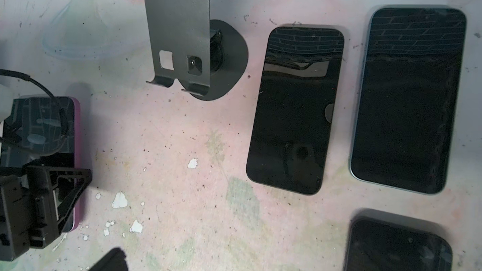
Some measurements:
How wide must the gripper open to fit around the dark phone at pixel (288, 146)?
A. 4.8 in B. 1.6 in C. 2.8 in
C.
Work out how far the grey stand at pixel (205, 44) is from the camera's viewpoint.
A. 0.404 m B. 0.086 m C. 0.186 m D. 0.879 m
C.
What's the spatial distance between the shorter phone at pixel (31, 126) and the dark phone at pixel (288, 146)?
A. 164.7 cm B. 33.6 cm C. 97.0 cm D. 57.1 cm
B.
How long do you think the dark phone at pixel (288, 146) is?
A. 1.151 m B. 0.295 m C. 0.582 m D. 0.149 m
D.
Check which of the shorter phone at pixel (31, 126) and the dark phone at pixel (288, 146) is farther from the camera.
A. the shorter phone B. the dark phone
A.
